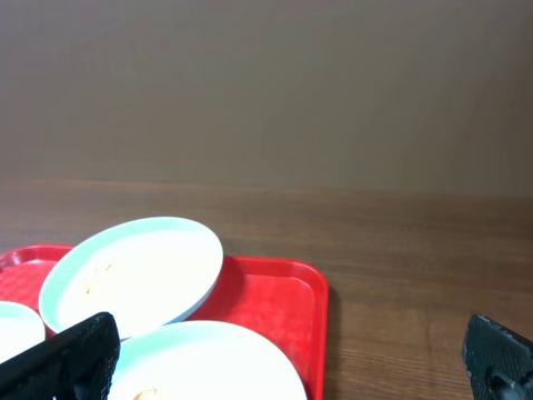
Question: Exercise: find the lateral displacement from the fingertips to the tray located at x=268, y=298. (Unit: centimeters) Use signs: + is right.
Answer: -2.5

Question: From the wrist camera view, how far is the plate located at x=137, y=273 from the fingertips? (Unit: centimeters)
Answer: 35.3

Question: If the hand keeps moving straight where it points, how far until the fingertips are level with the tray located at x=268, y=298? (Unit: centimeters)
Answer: 22.4

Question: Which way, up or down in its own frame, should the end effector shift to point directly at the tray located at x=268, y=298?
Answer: down

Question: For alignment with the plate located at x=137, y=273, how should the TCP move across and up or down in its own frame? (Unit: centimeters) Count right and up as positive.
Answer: -17.3, -17.1

